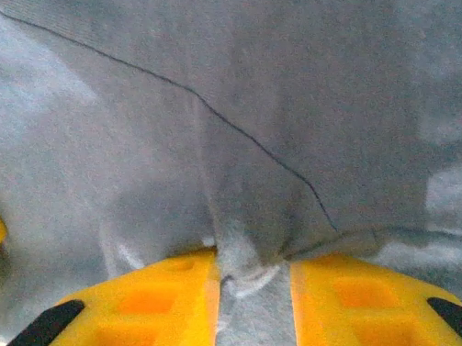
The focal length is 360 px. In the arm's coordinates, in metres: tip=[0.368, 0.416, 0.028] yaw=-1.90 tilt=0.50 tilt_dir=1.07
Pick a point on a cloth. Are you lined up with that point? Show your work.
Cloth: at (241, 181)
Where the gripper would land: (255, 261)
Gap right in the image ≈ -0.006 m
Gap up in the image ≈ 0.020 m
Image right, in the arm's axes = (cos(yaw), sin(yaw)) = (cos(-1.90), sin(-1.90)) = (-0.323, -0.946)
Image up, in the arm's axes = (-sin(yaw), cos(yaw)) = (0.946, -0.323)
Move = gap right * image right + gap up * image up = -0.006 * (-0.323, -0.946) + 0.020 * (0.946, -0.323) = (0.021, -0.001) m
Goal = tip + move = (0.368, 0.416) + (0.021, -0.001) = (0.389, 0.415) m
Distance to move = sqrt(0.021^2 + (-0.001)^2) = 0.021 m
Lined up (within 0.02 m)? 0.021 >= 0.02, so no
